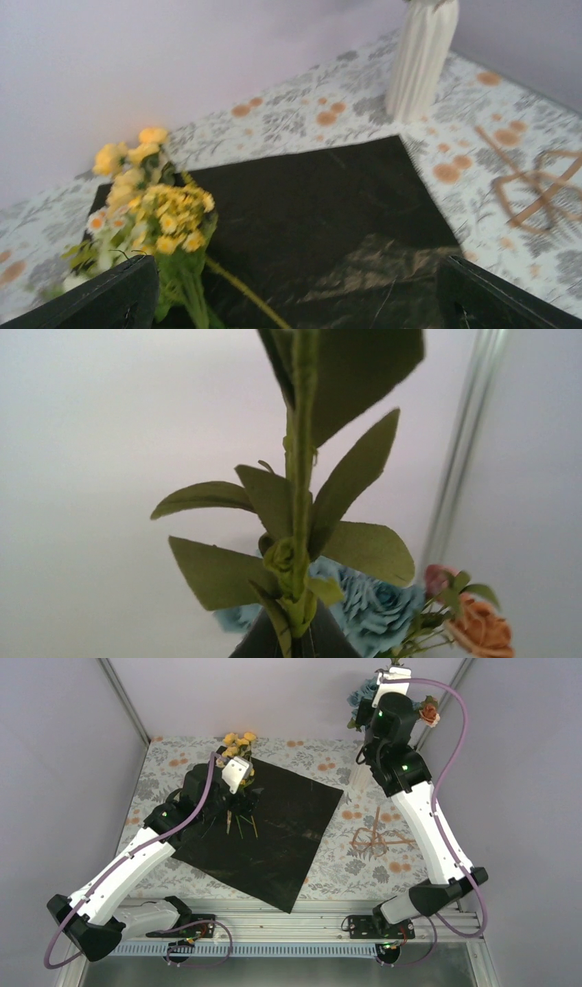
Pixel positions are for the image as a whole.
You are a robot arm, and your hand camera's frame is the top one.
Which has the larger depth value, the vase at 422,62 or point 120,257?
vase at 422,62
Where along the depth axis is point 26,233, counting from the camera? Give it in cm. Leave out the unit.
48.2
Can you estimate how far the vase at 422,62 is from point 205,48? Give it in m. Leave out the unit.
0.372
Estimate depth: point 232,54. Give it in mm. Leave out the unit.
571
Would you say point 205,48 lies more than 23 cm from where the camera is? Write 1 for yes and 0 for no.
1
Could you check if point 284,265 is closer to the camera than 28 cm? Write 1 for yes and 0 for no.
0
